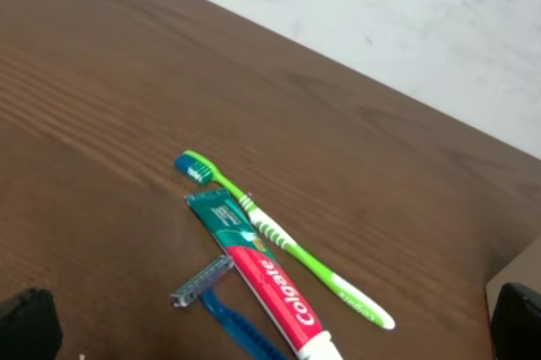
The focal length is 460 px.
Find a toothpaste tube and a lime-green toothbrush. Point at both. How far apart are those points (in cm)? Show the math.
Toothpaste tube: at (212, 204), depth ≈ 30.8 cm
Lime-green toothbrush: at (194, 163), depth ≈ 33.7 cm
Gap across the image ≈ 3.1 cm
Depth gap = 33.7 - 30.8 = 2.9 cm
Straight-line distance = √(gap across the image² + depth gap²) = √(3.1² + 2.9²) = 4.2 cm
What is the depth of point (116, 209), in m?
0.29
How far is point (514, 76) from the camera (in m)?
0.56
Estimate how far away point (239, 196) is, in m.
0.33
